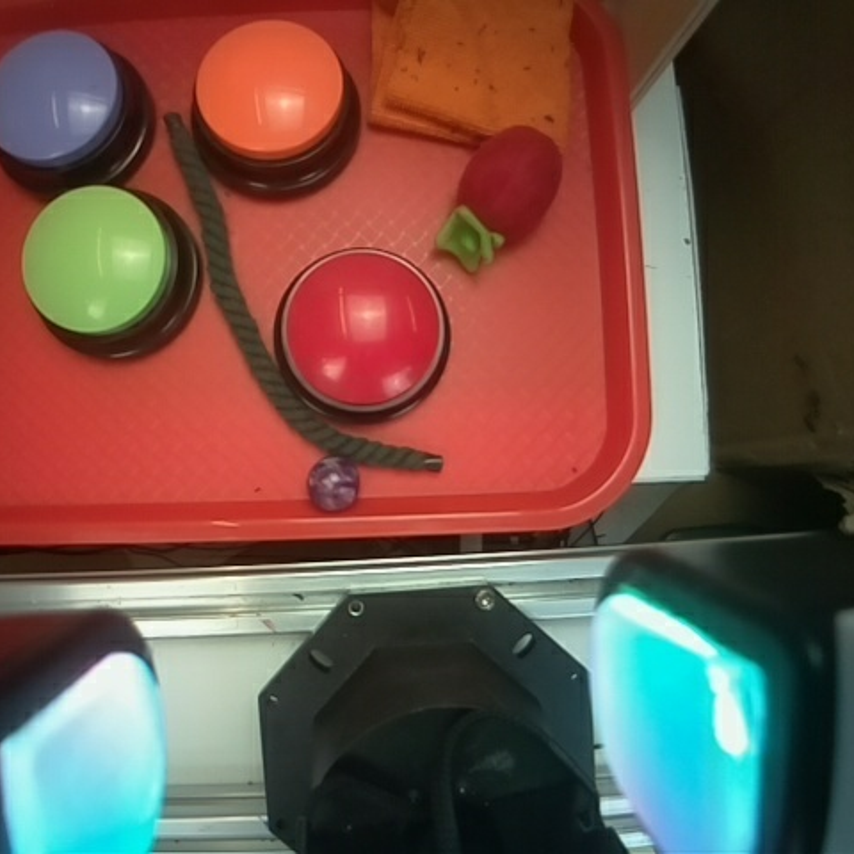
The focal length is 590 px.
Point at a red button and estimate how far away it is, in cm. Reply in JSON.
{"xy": [362, 328], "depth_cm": 26.7}
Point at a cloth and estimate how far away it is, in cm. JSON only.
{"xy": [474, 63], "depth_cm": 29.7}
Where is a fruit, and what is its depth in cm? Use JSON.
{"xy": [513, 184], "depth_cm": 26.9}
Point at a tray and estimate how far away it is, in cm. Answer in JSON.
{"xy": [54, 483], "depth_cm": 29.1}
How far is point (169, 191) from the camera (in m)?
0.299
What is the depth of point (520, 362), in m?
0.305
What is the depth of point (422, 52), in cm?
29.2
